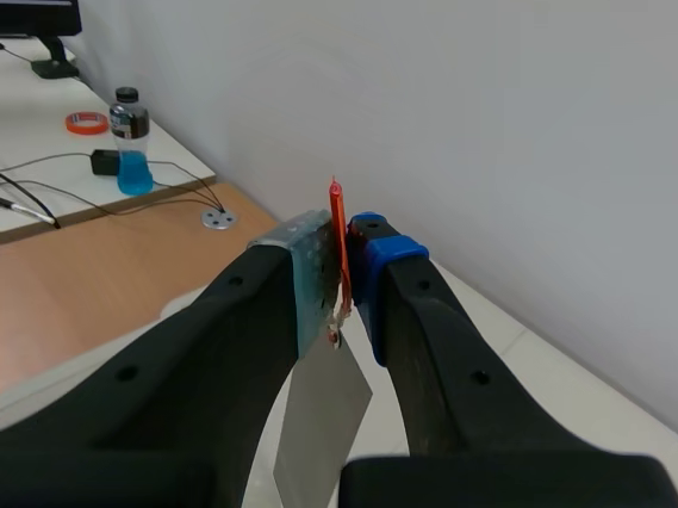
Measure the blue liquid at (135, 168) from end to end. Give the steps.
Actual span ≈ 9.2 cm
Endpoints: (135, 152), (135, 194)
Apparent span = 194 − 152 = 42 px
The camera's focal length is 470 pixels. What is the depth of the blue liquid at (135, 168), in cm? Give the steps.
Depth = focal length × actual span / apparent span = 470 × 9.2 / 42 = 103.0 cm
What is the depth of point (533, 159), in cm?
61.2
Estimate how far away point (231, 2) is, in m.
0.892
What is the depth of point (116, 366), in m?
0.065
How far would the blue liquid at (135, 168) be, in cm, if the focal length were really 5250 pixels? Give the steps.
Depth = focal length × actual span / apparent span = 5250 × 9.2 / 42 = 1150.0 cm
